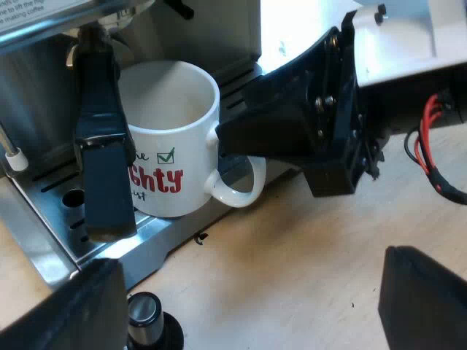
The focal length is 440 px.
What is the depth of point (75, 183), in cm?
37.0
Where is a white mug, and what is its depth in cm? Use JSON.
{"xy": [172, 138], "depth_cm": 28.5}
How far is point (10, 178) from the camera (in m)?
0.37
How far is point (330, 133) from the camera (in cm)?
21.9
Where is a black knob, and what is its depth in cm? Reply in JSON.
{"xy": [147, 317], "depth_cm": 28.6}
